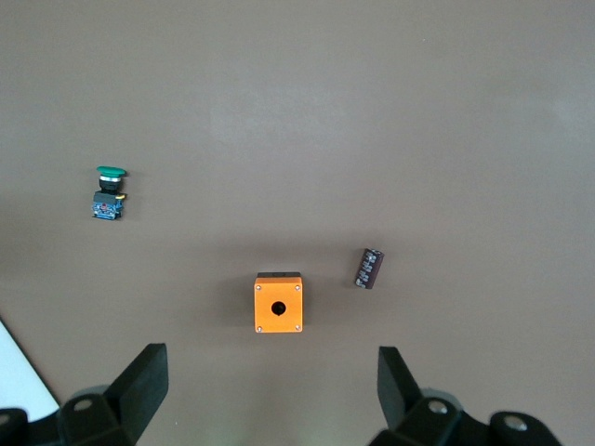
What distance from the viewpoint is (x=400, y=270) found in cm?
60.6

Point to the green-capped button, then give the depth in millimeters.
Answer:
(111, 193), 545 millimeters

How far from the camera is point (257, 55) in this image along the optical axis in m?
0.541

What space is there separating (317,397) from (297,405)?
0.130 ft

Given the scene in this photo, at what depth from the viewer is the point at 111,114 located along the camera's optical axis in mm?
547

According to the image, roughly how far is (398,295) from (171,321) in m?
0.387

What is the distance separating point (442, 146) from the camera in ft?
1.888

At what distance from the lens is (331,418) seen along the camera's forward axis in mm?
645

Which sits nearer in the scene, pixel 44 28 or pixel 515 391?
pixel 44 28

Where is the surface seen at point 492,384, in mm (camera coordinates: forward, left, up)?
(646, -349, -290)

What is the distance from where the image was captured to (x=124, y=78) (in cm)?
53.9

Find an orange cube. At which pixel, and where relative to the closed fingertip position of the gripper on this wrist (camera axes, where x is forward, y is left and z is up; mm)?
(279,301), offset (380, 20, -57)

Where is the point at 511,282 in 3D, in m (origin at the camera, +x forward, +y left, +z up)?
(0.617, -0.366, -0.100)

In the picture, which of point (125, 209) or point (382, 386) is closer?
point (382, 386)

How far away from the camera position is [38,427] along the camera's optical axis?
10.4cm

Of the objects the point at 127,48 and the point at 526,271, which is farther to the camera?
the point at 526,271

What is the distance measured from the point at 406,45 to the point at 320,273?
0.384 metres

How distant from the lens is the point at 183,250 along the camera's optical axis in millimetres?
586

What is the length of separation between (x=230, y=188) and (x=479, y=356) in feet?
1.723
